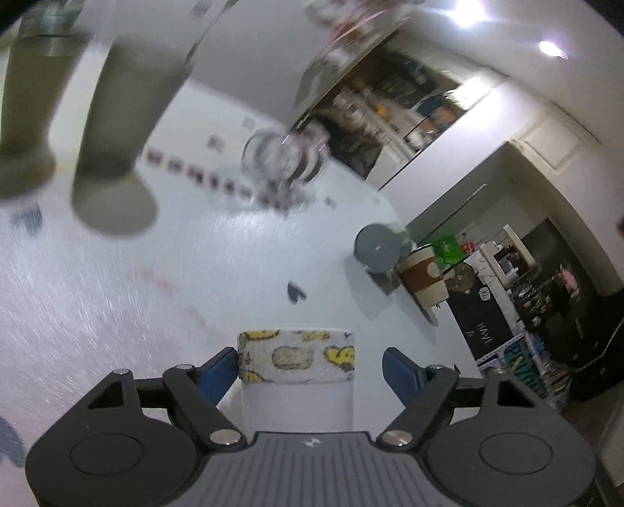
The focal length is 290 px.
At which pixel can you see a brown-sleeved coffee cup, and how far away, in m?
(425, 277), 0.481 m

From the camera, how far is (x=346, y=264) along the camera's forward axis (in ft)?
1.323

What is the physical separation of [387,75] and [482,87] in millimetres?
1678

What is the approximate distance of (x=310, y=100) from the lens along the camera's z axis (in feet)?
3.556

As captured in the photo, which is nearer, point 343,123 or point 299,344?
point 299,344

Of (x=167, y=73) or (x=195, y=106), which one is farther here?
(x=195, y=106)

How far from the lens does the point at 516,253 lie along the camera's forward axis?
1426 millimetres

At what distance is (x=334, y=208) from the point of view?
0.501 meters

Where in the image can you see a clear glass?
[284, 160]

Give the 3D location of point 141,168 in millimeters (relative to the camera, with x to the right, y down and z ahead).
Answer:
(-167, -114, 234)

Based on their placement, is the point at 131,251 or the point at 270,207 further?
the point at 270,207

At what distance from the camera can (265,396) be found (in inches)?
4.79

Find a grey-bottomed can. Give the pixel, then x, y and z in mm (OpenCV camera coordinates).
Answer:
[376,250], at (95, -51, 420)

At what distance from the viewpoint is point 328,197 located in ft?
1.692

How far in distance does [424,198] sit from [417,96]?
5.412ft

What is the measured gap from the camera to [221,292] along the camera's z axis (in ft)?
0.737

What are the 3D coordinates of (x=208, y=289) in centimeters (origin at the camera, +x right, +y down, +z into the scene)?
(-8.0, 0.3, 21.7)

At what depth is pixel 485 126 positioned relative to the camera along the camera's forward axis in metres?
1.505

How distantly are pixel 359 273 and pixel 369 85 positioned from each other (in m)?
3.495

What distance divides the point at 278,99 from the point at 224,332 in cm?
118.1
